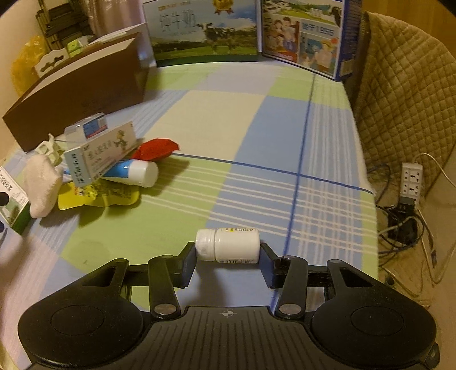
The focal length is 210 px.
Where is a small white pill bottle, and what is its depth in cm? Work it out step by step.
Pixel: (225, 244)
Endpoints: (195, 245), (259, 245)
Apparent span = 259 − 195 = 64 px
True span ≈ 4.1 cm
Distance from the camera = focal length × true span / apparent span = 210 × 4.1 / 64 = 13.5 cm
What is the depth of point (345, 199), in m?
0.200
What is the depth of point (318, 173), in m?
0.224
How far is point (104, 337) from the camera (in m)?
0.040
